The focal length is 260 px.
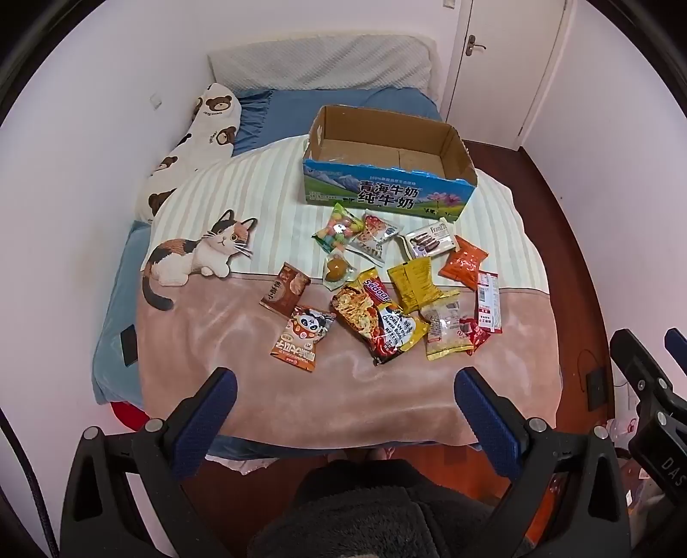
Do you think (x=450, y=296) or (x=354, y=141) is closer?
(x=450, y=296)

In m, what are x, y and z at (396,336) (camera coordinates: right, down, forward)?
(0.064, 0.058, 0.335)

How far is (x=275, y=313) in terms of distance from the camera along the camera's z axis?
341 mm

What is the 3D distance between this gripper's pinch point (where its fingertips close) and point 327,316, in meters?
0.212

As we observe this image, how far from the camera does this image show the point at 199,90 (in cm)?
101.1

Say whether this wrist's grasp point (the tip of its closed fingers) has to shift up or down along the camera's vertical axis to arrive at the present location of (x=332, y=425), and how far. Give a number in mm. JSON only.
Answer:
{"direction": "down", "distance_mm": 133}

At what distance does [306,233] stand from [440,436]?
0.334 meters

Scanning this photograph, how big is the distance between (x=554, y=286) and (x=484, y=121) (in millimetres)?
1455

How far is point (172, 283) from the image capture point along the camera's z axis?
35.0cm

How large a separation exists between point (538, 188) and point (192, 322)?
6.878ft

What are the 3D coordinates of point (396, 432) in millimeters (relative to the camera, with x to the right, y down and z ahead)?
(62, 178, 297)

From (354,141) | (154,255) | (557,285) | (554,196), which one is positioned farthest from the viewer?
(554,196)

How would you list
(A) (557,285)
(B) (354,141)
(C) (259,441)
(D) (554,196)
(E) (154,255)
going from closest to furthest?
1. (C) (259,441)
2. (E) (154,255)
3. (B) (354,141)
4. (A) (557,285)
5. (D) (554,196)

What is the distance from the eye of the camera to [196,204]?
1.285ft

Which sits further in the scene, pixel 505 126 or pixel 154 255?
pixel 505 126

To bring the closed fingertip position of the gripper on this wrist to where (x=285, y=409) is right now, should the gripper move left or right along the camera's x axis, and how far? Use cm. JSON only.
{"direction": "left", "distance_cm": 7.8}

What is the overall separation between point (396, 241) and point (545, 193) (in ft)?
6.060

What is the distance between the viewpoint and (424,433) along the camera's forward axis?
29.4 cm

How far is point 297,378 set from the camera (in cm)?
32.1

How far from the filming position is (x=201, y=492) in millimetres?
733

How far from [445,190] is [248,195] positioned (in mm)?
308

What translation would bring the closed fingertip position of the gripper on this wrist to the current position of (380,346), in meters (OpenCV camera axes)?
(0.043, 0.035, 0.202)

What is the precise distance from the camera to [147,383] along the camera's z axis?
0.969 ft

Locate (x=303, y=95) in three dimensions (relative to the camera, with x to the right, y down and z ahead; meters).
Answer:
(-0.238, -1.073, 1.130)

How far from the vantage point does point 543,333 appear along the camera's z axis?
0.328 metres

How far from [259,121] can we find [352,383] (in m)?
1.303
